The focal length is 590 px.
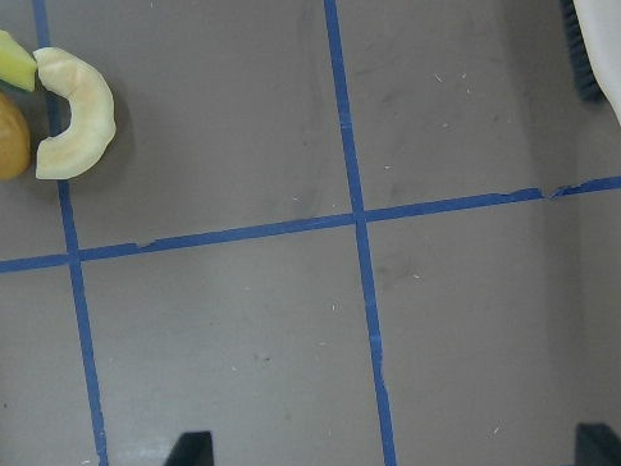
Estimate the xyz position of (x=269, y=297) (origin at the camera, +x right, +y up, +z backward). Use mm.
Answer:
(-34, -55, -505)

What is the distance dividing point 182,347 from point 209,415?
0.205ft

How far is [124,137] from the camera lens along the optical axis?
1.667 ft

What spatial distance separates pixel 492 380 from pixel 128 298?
0.315 metres

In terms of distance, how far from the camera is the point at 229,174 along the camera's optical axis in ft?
1.648

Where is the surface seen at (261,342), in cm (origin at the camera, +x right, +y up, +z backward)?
(-4.1, -9.3, -50.7)

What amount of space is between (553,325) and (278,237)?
0.797 ft

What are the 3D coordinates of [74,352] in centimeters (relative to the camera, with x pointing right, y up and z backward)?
(-20.0, -10.2, -51.9)

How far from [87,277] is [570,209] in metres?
0.410

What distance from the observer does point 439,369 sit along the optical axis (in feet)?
1.633

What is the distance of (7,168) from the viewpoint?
0.480 meters

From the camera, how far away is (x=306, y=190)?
0.498 metres

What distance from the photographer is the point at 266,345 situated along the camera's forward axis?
0.507 meters

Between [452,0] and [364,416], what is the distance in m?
0.355

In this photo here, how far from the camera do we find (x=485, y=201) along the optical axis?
1.600 ft

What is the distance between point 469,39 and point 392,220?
163 millimetres

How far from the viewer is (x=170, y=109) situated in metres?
0.504

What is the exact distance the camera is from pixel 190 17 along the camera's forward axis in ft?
1.633
